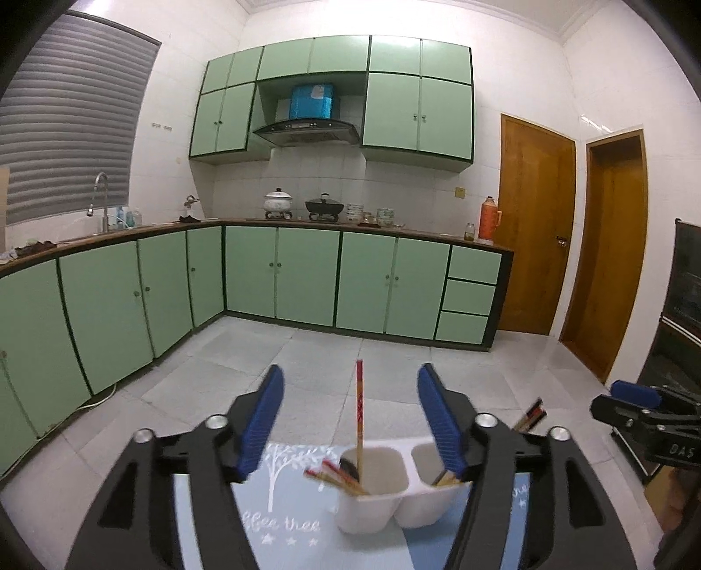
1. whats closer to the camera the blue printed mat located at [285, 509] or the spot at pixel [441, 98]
blue printed mat located at [285, 509]
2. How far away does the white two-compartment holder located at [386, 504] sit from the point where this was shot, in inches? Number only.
8.4
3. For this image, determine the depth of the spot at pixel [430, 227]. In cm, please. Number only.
216.0
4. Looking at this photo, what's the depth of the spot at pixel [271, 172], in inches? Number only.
87.5
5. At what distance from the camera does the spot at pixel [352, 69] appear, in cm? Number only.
145.4
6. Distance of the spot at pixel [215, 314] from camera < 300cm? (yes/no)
yes
